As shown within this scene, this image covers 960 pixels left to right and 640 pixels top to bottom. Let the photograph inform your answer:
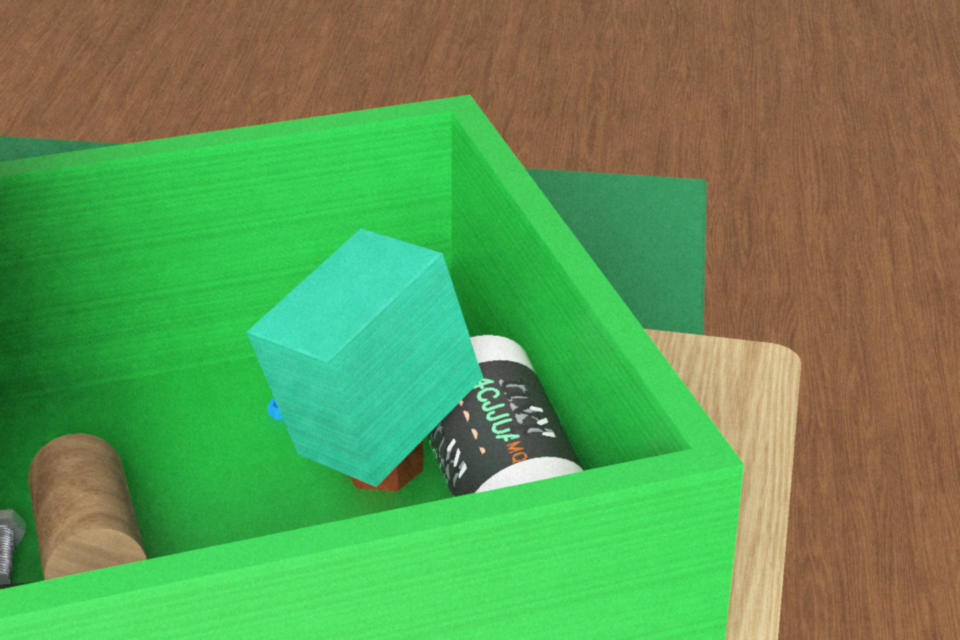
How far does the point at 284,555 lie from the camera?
2.012 feet

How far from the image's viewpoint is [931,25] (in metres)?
3.237

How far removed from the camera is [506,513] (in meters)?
0.632

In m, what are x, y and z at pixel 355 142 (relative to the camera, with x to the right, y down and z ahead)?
(-0.057, -0.082, 0.871)

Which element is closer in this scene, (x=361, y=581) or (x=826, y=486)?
(x=361, y=581)

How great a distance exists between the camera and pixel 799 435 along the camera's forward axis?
2.249 metres

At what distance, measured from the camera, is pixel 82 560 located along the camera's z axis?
0.719 m

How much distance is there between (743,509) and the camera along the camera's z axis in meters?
0.826

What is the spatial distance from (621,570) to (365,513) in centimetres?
18.1

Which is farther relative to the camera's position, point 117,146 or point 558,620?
point 117,146

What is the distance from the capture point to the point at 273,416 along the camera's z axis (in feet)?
2.865

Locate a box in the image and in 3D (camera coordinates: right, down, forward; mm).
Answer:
(367, 355), at (-41, 13, 694)

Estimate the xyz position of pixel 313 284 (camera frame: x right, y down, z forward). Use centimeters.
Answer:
(-6.3, -1.3, 71.6)

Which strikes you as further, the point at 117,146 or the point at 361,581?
the point at 117,146

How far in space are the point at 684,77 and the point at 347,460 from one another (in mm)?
2411

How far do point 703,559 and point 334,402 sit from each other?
14.6 cm

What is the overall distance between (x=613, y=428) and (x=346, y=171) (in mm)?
212

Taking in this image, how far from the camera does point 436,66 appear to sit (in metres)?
3.082
